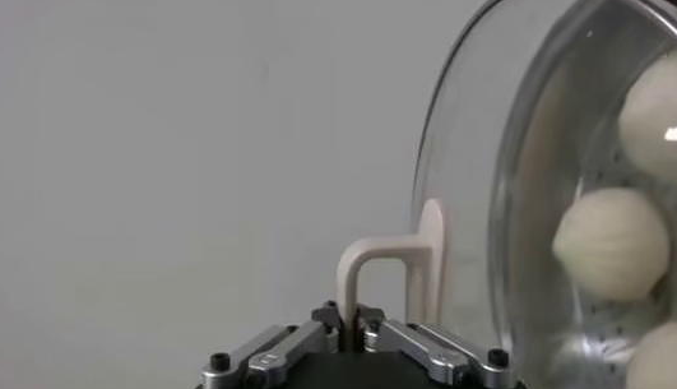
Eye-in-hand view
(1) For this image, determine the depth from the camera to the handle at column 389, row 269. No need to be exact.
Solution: about 555 millimeters
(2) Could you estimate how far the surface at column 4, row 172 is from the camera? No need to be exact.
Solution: about 555 millimeters
